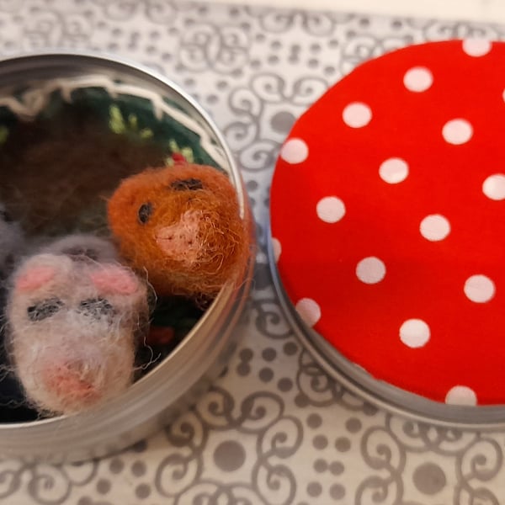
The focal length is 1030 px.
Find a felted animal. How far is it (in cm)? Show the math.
Pixel: (74, 325)
Edges: (66, 412), (84, 236)
Span in pixels = sqrt((84 - 66)^2 + (412 - 236)^2) = 177 px
True span: about 3.4 cm
Depth = focal length * true span / span in pixels = 1030 * 3.4 / 177 = 19.8 cm
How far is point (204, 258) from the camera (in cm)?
19.1
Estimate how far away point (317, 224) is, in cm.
25.4
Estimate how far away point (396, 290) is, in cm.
24.8
